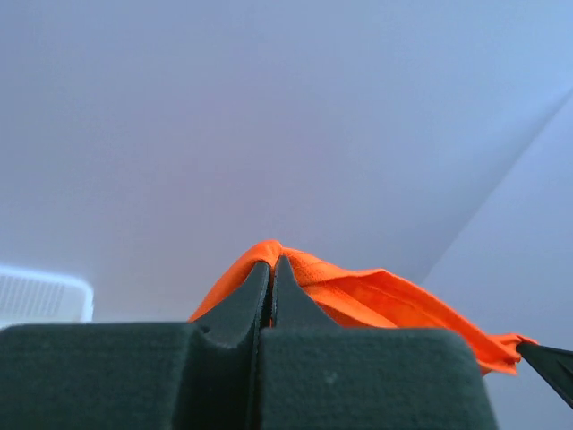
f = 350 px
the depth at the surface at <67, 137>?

53.7 cm

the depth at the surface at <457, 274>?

93.7 cm

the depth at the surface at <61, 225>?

61.2 cm

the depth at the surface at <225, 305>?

9.1 cm

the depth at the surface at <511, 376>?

76.9 cm

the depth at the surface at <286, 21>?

53.4 cm

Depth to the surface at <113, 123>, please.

54.5 cm

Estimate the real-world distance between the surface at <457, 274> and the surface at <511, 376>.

26.4 cm

